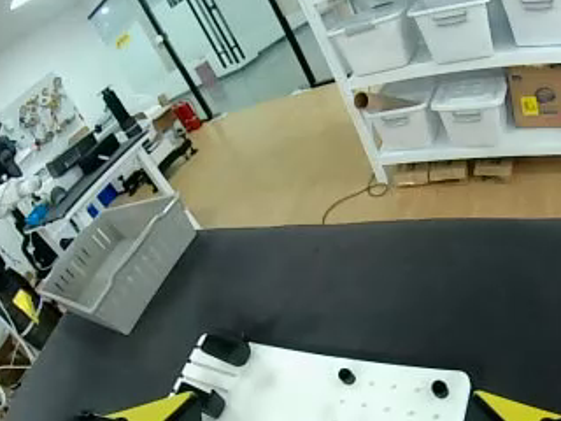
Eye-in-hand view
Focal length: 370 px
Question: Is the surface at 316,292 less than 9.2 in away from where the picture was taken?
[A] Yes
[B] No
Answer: [B]

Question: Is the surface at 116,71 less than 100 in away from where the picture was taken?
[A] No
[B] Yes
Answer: [A]

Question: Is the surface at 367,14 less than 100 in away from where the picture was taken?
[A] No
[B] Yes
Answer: [B]

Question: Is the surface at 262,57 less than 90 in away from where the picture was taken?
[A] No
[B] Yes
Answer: [A]

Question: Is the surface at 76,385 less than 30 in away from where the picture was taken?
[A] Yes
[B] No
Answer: [A]

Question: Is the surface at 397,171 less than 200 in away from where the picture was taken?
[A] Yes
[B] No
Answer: [A]

